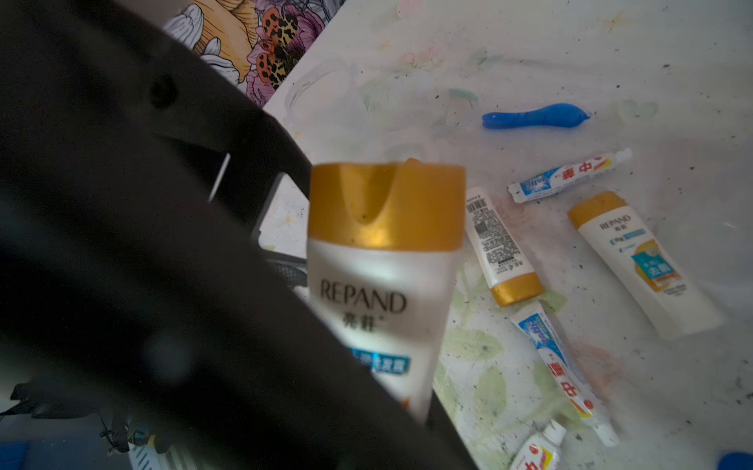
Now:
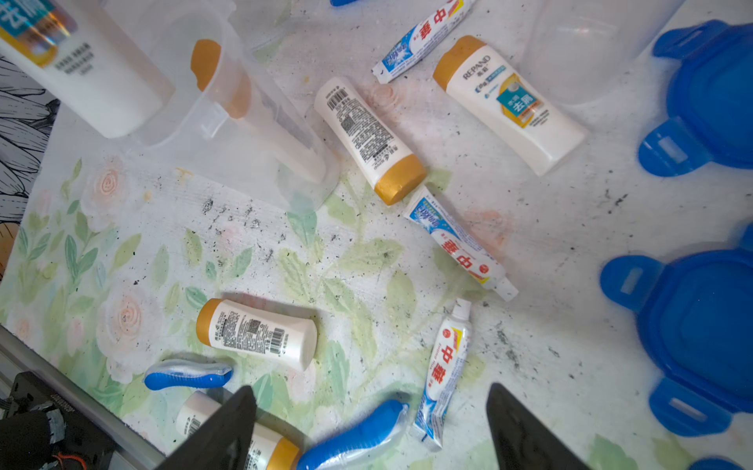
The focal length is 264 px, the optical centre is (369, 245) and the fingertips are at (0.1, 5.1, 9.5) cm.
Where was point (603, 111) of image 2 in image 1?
[743, 299]
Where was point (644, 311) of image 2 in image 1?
out of view
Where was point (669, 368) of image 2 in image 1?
out of view
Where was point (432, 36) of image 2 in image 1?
[573, 179]
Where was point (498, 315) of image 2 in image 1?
[591, 454]
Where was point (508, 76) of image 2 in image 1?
[647, 240]
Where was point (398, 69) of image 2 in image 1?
[534, 196]
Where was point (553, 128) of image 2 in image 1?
[689, 303]
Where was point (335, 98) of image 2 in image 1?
[475, 205]
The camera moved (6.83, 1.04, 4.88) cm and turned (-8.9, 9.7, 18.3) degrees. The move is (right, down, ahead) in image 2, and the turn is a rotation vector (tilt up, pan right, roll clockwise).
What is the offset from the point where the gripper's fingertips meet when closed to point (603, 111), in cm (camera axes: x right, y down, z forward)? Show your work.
In image 1: (743, 299)
Lens distortion: small, but non-square pixels can throw off triangulation
Depth by eye: about 19.1 cm
Right of the camera: about 17.0 cm
Down from the camera: about -9.1 cm
Offset = (right, down, depth) - fingertips = (17.0, -9.1, 19.1) - (0.1, 5.1, 9.5) = (16.9, -14.2, 9.6) cm
If I closed now, would that point be between the fingertips? no
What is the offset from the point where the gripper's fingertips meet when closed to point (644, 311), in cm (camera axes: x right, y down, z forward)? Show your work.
In image 1: out of view, so can't triangulate
Depth by eye: about 16.6 cm
Right of the camera: about 17.4 cm
Down from the camera: about 3.8 cm
Offset = (right, down, depth) - fingertips = (17.4, 3.8, 16.6) - (0.1, 5.1, 9.5) = (17.3, -1.3, 7.1) cm
If I closed now, would that point be between the fingertips? no
